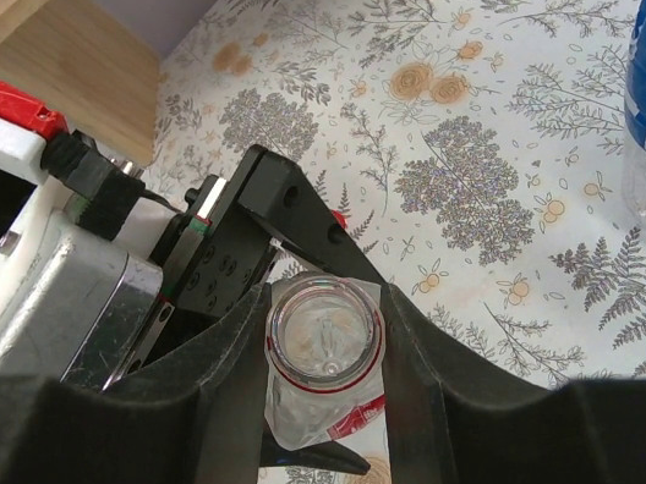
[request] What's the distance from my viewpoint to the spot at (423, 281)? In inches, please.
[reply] Estimated at 13.7 in.
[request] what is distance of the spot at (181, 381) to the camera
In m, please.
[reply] Looks like 0.076 m.
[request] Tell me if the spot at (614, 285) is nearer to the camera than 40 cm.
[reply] yes
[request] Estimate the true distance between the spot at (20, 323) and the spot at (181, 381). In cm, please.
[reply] ~4.2 cm
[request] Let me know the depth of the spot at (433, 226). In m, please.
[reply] Maybe 0.360 m.
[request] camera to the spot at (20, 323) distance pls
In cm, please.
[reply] I'd say 9.5 cm.
